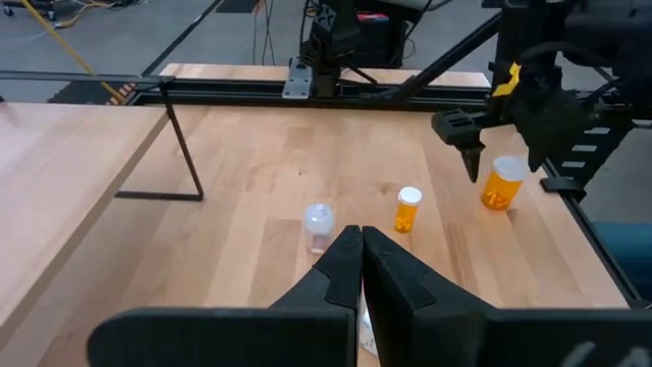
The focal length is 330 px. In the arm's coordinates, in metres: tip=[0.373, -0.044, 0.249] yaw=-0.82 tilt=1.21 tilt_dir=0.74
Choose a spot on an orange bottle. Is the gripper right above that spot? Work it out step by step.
Orange bottle: pixel (408, 208)
Where the gripper would land: below the picture
Offset right in the picture ≈ 0.087 m
Offset up in the picture ≈ 0.212 m
Picture right, in the arm's axes = (cos(yaw), sin(yaw)) = (cos(-0.82), sin(-0.82)) = (0.682, -0.731)
Picture up, in the arm's axes = (-sin(yaw), cos(yaw)) = (0.731, 0.682)
Move = offset right × picture right + offset up × picture up = 0.087 × (0.682, -0.731) + 0.212 × (0.731, 0.682) = (0.214, 0.081) m
Target = tip + move = (0.373, -0.044) + (0.214, 0.081) = (0.587, 0.037) m
Length of the move = √(0.214² + 0.081²) = 0.229 m
Lined up (within 0.02 m)? 0.229 ≥ 0.02, so no
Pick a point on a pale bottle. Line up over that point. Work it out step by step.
Pale bottle: pixel (318, 224)
Where the gripper would land: below the picture
Offset right in the picture ≈ -0.018 m
Offset up in the picture ≈ 0.185 m
Picture right, in the arm's axes = (cos(yaw), sin(yaw)) = (cos(-0.82), sin(-0.82)) = (0.682, -0.731)
Picture up, in the arm's axes = (-sin(yaw), cos(yaw)) = (0.731, 0.682)
Move = offset right × picture right + offset up × picture up = -0.018 × (0.682, -0.731) + 0.185 × (0.731, 0.682) = (0.123, 0.139) m
Target = tip + move = (0.373, -0.044) + (0.123, 0.139) = (0.496, 0.095) m
Length of the move = √(0.123² + 0.139²) = 0.186 m
Lined up to begin with (within 0.02 m)? 0.186 ≥ 0.02, so no
